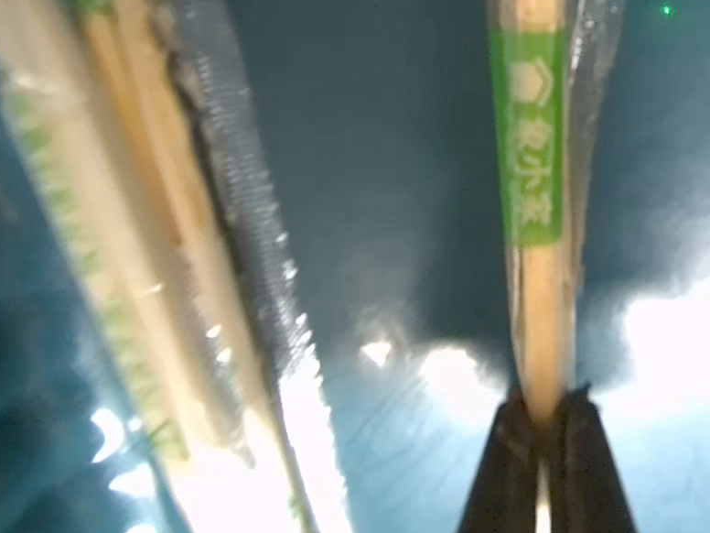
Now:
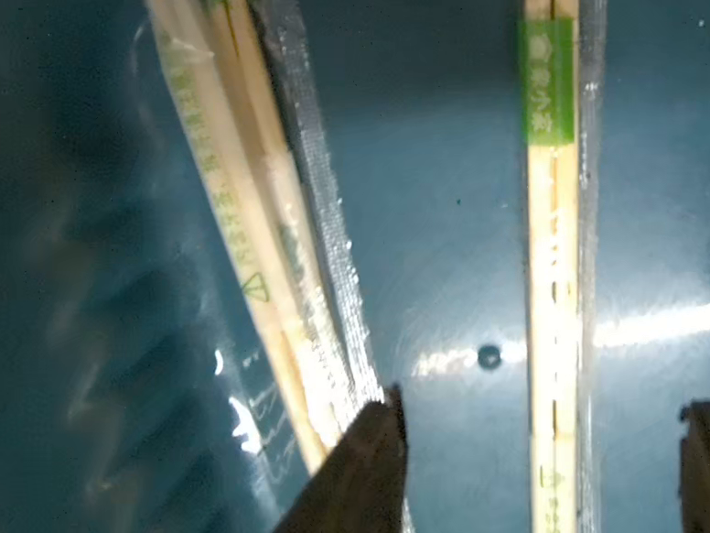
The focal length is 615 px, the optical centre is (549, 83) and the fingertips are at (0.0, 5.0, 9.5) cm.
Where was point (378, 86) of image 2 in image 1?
[359, 136]
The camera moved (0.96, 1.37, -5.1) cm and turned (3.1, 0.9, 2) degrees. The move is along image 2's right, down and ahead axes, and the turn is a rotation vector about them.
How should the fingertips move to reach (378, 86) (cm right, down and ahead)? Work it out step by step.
Same point in image 1: (359, 136)
Lens distortion: small
Without the rotation = (359, 136) rotated by (-3.1, -0.9, -2) degrees = (350, 177)
Parallax in y = 177 − 86 = 91 px
Pixels from centre = 177 − 83 = 94 px
Depth = (focal length × move down − pixels from centre × move ahead) / parallax = (615 × 1.37 − 94 × (-5.1)) / 91 = (842.55 − (-479.4)) / 91 = 1321.95 / 91 = 14.5 cm
Right of the camera = (x − centre x) × depth / focal length = (378 − 549) × 14.5 / 615 = -4.0 cm
Down from the camera = (y − centre y) × depth / focal length = (86 − 83) × 14.5 / 615 = 0.1 cm
Offset = (right, down, depth) − fingertips = (-4.0, 0.1, 14.5) − (0.0, 5.0, 9.5) = (-4.0, -4.9, 5.0) cm
Between the fingers? no
